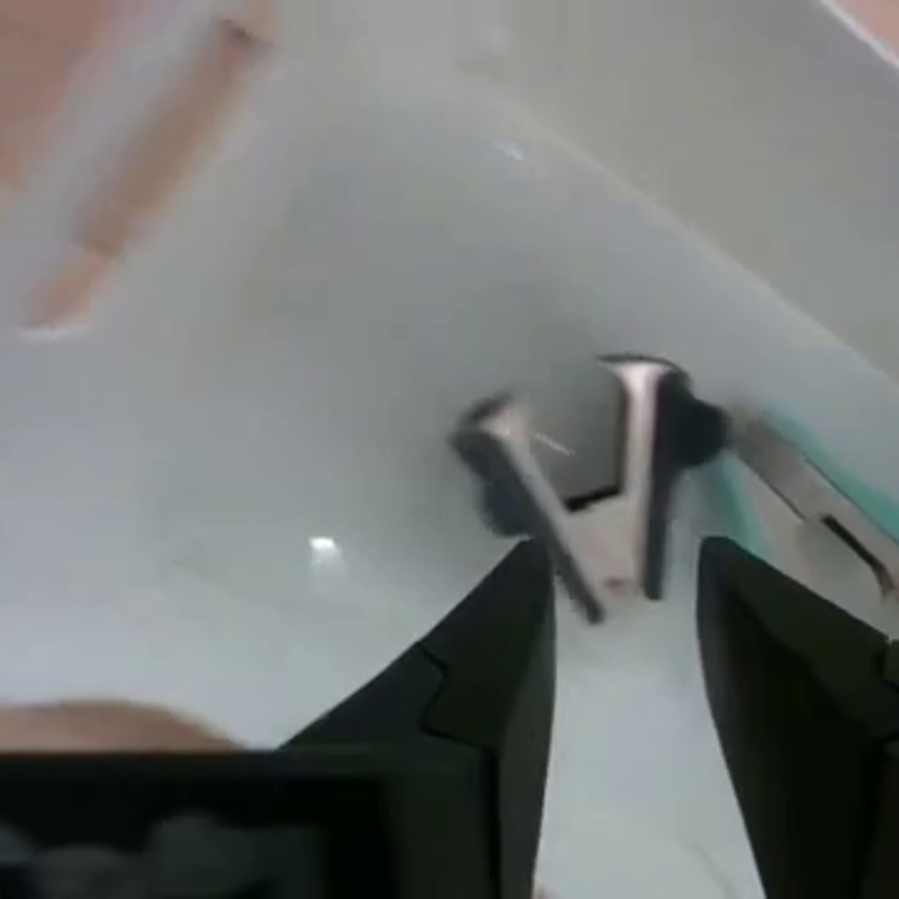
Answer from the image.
(1) Approach-axis distance from fingertips to the white bin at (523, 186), please. Reply in plain English.
Solution: 3.9 inches ahead.
(2) In which lateral direction, left or right, does the white bin sit relative to the gripper? Reply in plain English.
Solution: Easy: left.
